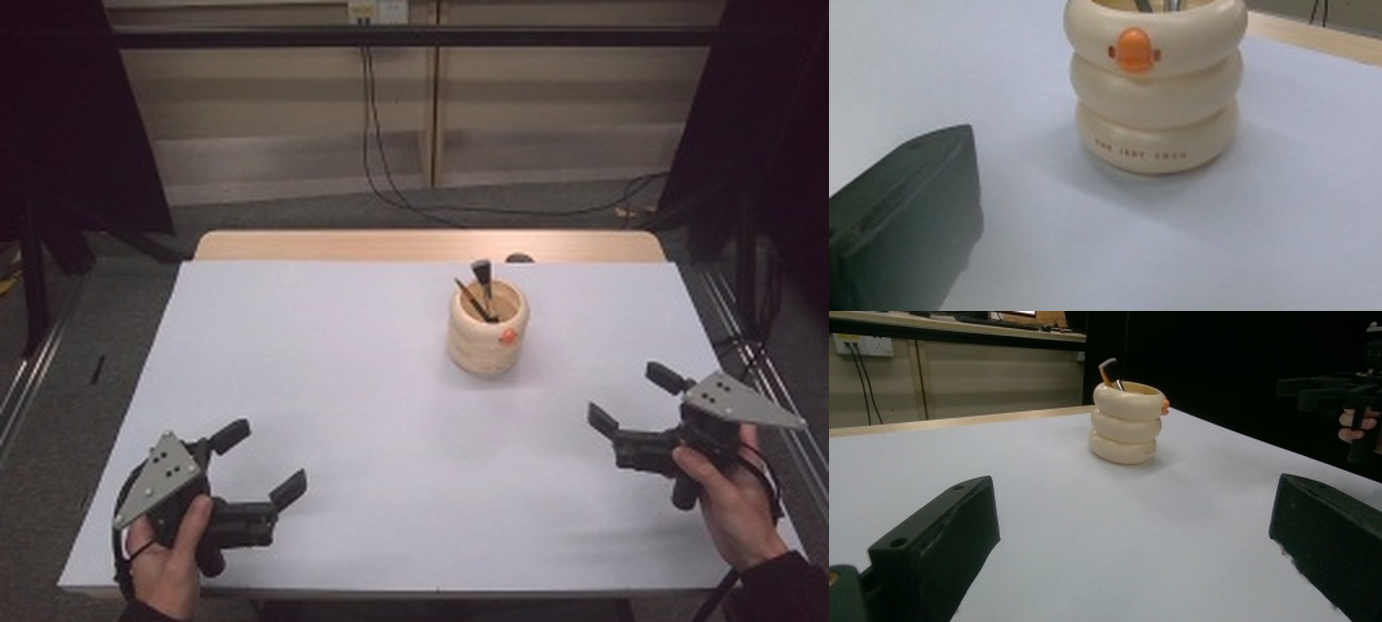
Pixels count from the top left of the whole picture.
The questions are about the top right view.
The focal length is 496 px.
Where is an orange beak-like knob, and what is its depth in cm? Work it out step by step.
Position in the image: (1135, 51)
Edge pixels: (1120, 65), (1150, 37)
Size in the image = sqrt((1150 - 1120)^2 + (65 - 37)^2) = 41 px
Actual size: about 2.0 cm
Distance from the camera = focal length * actual size / size in the image = 496 * 2.0 / 41 = 24.2 cm
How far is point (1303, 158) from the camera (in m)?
0.305
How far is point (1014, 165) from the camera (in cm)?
30.2
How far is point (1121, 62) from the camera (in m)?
0.242
